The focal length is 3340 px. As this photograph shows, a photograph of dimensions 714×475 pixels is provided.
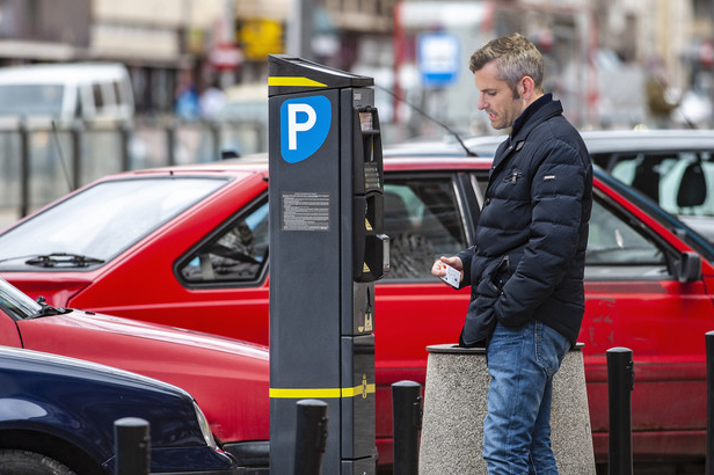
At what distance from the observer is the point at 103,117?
60708 mm

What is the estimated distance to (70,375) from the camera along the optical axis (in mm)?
10156

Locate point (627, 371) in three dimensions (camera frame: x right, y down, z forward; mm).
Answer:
(954, 472, 11770)

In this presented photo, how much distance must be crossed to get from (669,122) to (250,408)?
176 ft

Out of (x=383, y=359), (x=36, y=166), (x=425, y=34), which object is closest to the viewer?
(x=383, y=359)

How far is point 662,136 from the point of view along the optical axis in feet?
66.0

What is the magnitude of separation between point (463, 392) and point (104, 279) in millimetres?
2690

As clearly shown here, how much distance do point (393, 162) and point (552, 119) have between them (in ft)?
12.4

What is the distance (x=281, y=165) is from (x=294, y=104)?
7.7 inches

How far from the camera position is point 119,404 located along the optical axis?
10.2m

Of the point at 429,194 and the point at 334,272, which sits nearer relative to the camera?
the point at 334,272

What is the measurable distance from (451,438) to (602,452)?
2.98 metres

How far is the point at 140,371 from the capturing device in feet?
38.1

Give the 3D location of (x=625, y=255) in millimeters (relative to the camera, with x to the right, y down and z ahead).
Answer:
(1182, 79, 14704)

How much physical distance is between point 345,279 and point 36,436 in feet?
3.54

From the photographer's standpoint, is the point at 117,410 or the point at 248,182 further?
the point at 248,182

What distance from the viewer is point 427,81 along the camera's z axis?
6617 cm

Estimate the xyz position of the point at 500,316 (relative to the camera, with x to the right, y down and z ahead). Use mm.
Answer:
(454, 252, 10600)

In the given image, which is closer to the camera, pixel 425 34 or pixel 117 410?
pixel 117 410

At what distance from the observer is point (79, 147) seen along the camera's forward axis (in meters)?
49.3

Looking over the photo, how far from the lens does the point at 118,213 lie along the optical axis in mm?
14577

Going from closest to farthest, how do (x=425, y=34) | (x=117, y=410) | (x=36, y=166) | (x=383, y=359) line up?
(x=117, y=410), (x=383, y=359), (x=36, y=166), (x=425, y=34)

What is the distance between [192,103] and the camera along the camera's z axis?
77012mm
